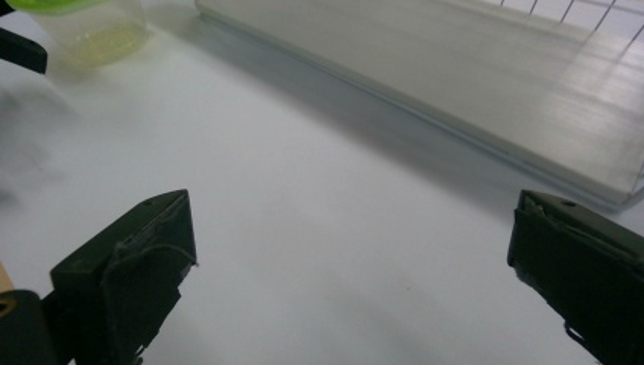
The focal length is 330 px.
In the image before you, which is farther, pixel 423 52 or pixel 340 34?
pixel 340 34

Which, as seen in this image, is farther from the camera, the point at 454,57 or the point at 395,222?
the point at 454,57

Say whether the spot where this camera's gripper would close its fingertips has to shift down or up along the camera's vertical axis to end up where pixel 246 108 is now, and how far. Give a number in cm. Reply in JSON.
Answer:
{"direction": "up", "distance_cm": 6.4}

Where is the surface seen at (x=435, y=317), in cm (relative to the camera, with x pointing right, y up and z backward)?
(5.5, -6.5, -16.0)

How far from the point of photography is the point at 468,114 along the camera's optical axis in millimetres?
213

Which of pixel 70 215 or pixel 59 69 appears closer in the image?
pixel 70 215

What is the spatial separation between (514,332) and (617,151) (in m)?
0.125

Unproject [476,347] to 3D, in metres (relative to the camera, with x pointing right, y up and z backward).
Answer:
(0.071, -0.076, -0.151)

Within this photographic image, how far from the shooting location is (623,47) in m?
0.245

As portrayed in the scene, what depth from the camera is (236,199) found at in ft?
0.683

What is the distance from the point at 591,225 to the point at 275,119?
0.209 metres

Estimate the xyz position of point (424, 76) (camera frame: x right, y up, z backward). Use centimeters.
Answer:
(7.5, 7.7, -24.0)

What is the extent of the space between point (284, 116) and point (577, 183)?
19.1cm

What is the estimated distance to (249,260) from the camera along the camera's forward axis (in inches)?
7.22

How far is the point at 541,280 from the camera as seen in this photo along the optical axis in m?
0.077

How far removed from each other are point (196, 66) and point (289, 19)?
95 mm

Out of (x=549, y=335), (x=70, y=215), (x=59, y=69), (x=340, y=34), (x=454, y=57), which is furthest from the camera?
(x=59, y=69)

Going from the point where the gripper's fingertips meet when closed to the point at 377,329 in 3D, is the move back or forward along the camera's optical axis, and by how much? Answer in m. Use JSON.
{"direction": "forward", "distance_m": 0.046}

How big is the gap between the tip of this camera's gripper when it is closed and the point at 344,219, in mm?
83

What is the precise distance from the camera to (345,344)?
156 millimetres

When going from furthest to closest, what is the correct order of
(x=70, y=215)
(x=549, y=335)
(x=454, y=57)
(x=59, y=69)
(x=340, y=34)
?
(x=59, y=69) > (x=340, y=34) > (x=454, y=57) > (x=70, y=215) > (x=549, y=335)

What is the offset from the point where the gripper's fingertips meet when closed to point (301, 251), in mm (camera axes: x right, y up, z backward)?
(-20, -32, -72)

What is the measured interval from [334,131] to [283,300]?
12.1 cm

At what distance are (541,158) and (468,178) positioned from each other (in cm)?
4.1

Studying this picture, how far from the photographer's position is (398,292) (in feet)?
0.550

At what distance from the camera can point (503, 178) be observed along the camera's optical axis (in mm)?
202

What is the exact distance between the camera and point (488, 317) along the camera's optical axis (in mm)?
158
